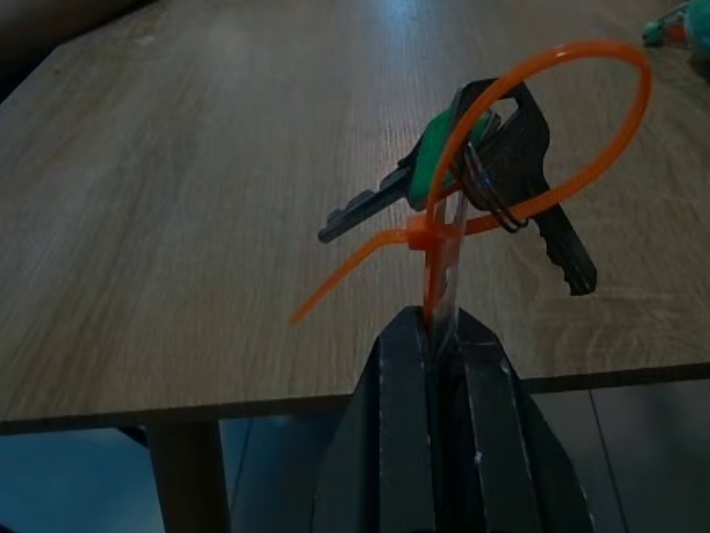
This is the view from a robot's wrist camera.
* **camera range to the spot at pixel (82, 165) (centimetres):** 41.1
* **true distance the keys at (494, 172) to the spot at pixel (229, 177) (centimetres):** 29.6
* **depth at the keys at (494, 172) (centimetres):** 9.8
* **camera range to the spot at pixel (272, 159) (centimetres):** 38.2
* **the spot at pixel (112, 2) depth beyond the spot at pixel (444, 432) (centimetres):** 51.4
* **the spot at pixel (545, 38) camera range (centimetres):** 44.3
